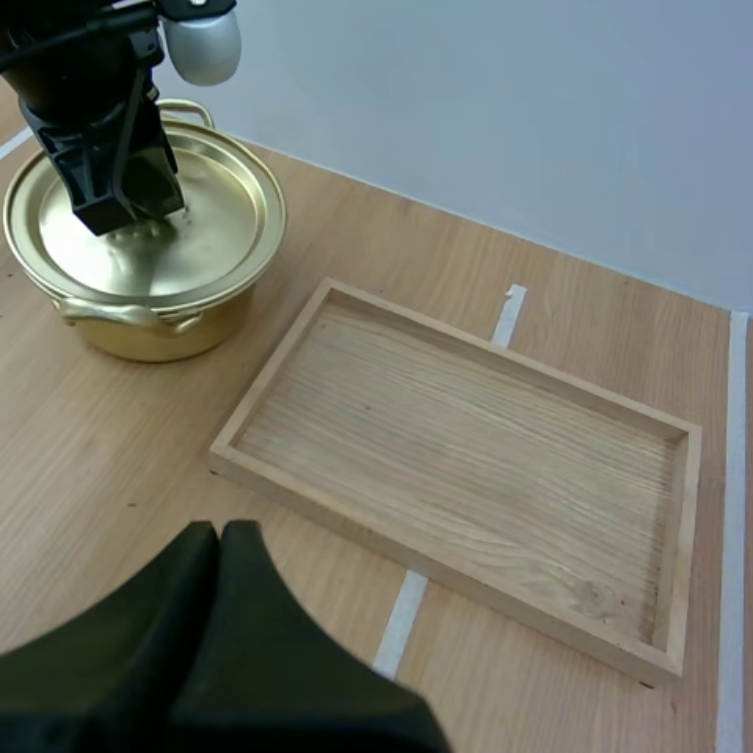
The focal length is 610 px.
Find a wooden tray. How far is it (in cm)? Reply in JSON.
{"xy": [460, 425], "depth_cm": 38.0}
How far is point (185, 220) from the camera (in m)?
0.379
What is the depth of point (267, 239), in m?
0.373
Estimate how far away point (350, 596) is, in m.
0.322
